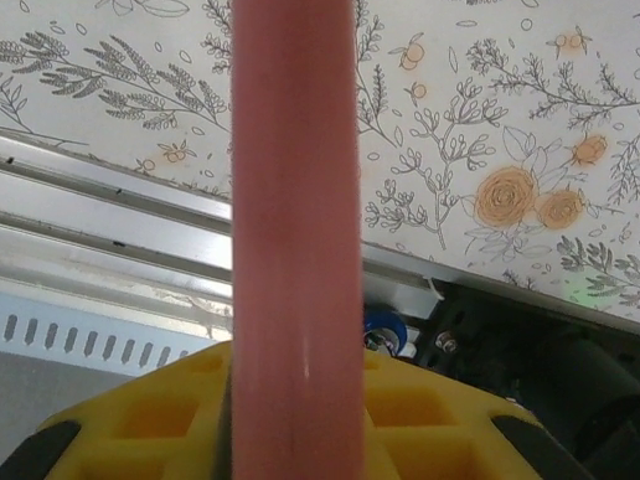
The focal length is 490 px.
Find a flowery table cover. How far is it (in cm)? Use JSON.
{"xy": [499, 71], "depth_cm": 25.7}
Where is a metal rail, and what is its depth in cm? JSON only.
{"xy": [103, 244], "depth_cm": 26.1}
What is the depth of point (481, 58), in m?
0.252
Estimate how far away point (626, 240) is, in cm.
31.4
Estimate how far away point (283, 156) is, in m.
0.053
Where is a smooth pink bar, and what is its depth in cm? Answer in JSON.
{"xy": [294, 133], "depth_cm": 5.3}
